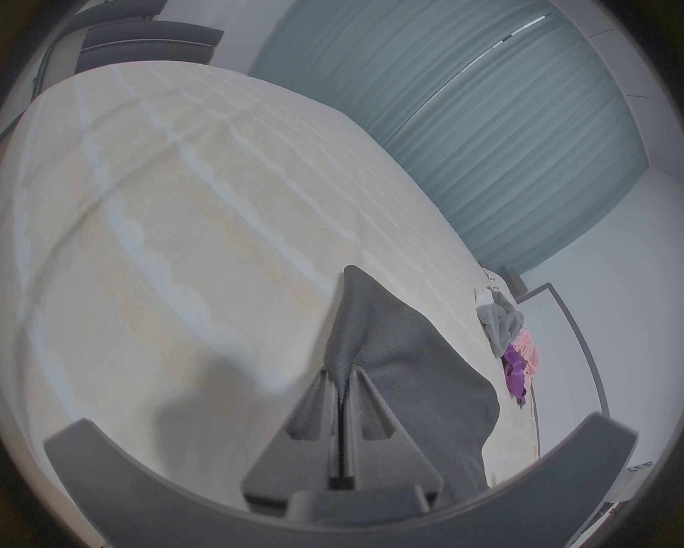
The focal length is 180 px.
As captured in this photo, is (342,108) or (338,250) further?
(342,108)

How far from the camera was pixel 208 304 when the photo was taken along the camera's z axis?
0.275 feet

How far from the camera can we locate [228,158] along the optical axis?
14.1 centimetres

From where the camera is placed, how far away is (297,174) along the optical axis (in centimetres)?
20.0

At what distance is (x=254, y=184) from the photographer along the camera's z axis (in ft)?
0.487

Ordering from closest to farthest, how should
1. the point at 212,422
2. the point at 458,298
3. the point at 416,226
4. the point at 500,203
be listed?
1. the point at 212,422
2. the point at 458,298
3. the point at 416,226
4. the point at 500,203

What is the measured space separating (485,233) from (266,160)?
5.793 ft

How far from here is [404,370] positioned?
0.134 m

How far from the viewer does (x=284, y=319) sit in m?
0.109

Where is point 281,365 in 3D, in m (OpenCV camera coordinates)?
(-0.033, 0.050, 0.093)

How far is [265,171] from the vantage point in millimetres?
167

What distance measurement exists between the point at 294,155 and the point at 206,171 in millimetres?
135

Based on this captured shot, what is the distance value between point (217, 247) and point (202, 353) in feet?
0.209

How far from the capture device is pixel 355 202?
257 mm

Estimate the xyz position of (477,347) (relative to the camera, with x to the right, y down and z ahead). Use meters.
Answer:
(0.282, 0.150, 0.313)

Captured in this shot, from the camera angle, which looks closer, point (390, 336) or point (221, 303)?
point (221, 303)

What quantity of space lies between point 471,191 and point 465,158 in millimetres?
260

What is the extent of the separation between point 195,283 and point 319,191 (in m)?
0.173

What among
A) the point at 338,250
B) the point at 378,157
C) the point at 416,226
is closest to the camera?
the point at 338,250

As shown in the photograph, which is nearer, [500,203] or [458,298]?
[458,298]

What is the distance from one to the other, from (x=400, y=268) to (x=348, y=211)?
0.102 metres

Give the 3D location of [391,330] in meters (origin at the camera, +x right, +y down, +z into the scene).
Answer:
(0.040, 0.045, 0.141)

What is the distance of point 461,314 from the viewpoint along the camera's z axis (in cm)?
32.6
